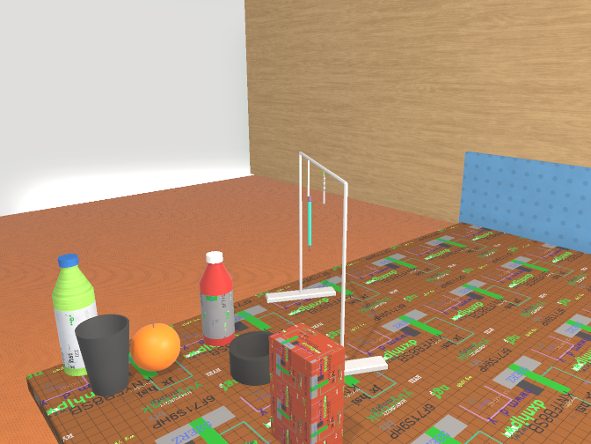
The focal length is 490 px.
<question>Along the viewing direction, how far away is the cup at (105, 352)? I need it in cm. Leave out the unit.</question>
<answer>77</answer>
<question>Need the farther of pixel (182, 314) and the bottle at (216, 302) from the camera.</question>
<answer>pixel (182, 314)</answer>
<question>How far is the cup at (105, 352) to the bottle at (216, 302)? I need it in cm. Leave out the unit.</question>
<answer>21</answer>
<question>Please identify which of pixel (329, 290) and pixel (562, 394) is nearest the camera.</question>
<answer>pixel (562, 394)</answer>
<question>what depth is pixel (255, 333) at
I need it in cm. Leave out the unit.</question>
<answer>89</answer>
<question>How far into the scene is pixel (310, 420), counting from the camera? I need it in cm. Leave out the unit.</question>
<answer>62</answer>
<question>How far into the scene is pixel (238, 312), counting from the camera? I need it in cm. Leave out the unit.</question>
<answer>107</answer>
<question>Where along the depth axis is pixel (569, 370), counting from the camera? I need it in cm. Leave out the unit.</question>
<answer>85</answer>
